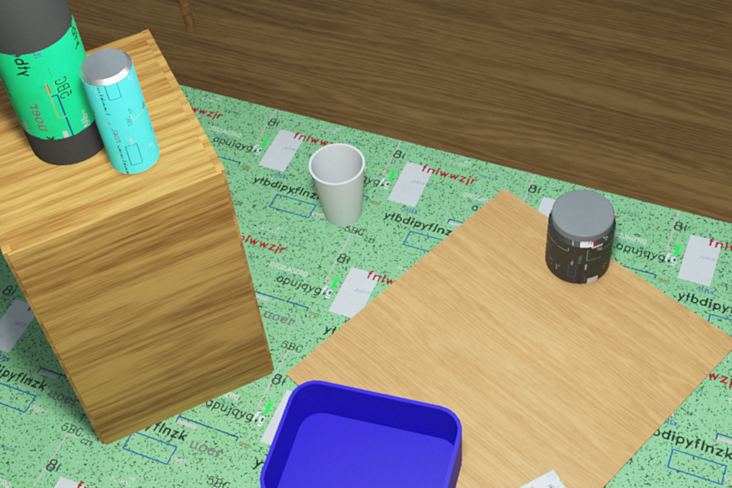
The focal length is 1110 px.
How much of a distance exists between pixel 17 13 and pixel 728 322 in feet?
3.168

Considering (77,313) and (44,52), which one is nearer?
(44,52)

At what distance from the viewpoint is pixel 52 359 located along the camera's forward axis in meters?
1.507

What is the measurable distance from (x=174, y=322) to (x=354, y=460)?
0.928 ft

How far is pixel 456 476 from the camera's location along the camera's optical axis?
1328 millimetres

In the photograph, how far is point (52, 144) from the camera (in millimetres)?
1163

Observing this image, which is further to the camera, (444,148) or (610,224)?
(444,148)

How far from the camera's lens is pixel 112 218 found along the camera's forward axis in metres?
1.141

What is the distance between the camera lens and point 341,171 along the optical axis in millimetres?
1612

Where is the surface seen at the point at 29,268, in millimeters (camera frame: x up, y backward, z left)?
(-25, -1139, 345)

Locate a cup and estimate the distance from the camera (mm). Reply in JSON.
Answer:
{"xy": [338, 169], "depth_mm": 1609}

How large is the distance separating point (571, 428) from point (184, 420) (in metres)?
0.492

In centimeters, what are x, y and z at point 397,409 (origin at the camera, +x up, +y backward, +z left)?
(-20.2, -135.8, -3.9)

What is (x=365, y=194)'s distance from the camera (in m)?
1.654

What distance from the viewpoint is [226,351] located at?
1388 mm

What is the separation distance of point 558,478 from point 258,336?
40.5cm

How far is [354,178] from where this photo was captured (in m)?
1.535

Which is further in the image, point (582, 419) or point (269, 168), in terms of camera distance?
point (269, 168)
